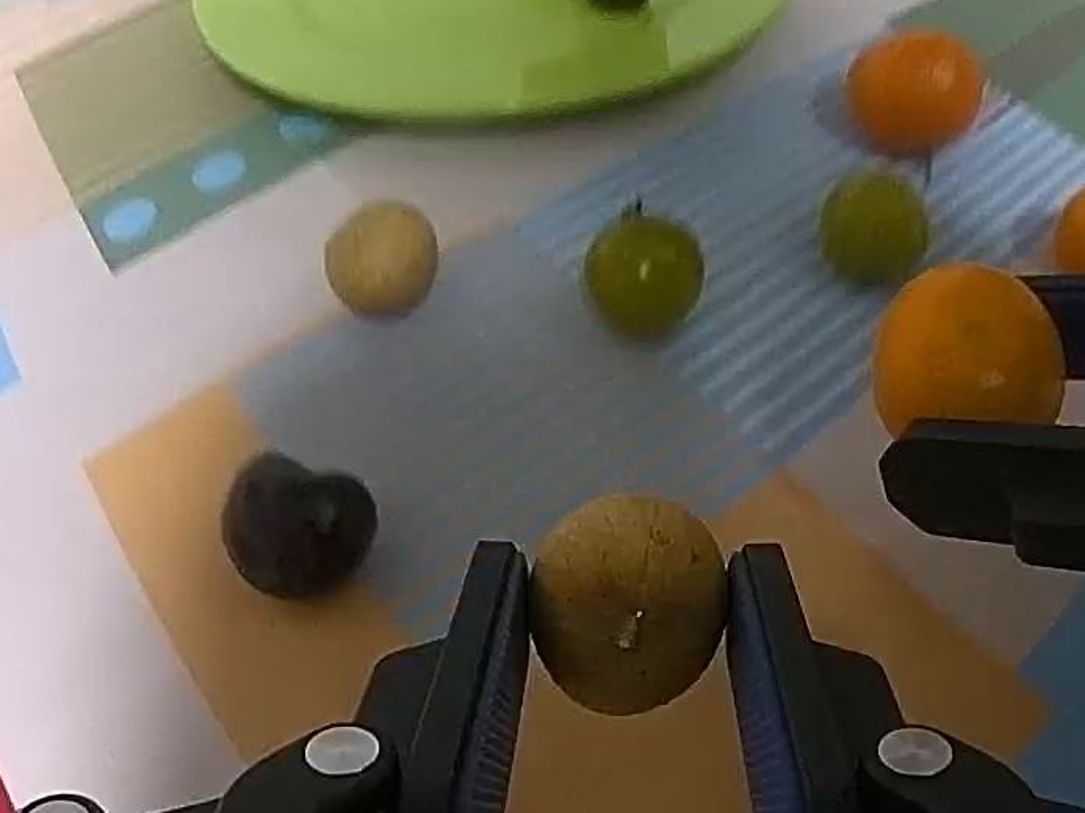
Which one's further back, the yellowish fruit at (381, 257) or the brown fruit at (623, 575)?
the yellowish fruit
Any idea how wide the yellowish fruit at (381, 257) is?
2.7 centimeters
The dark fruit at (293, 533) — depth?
17.0 centimeters
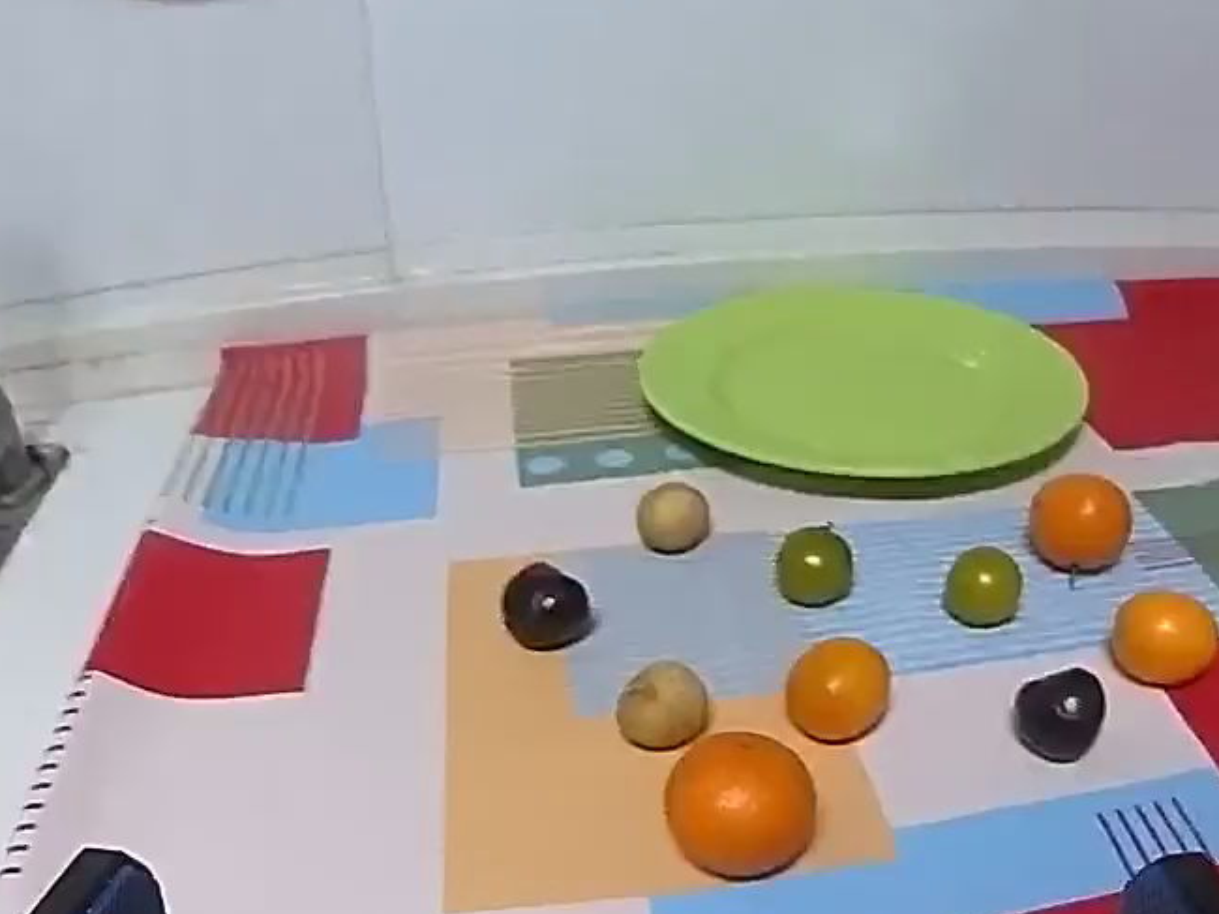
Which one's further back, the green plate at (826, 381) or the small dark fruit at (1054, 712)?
the green plate
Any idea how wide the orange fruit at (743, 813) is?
4.1 centimeters
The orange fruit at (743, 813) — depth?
29.5 centimeters
